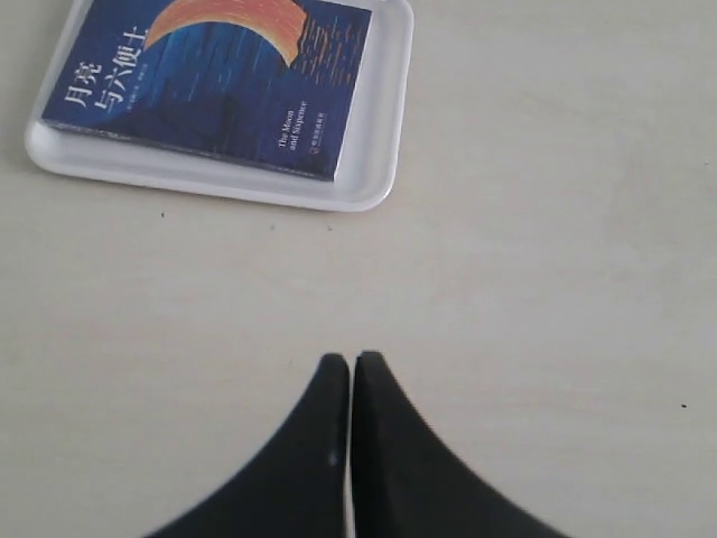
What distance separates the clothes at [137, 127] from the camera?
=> Not in view
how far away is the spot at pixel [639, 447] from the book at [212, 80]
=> 37.1 cm
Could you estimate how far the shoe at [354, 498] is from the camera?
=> Not in view
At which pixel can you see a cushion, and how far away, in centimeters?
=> Not found
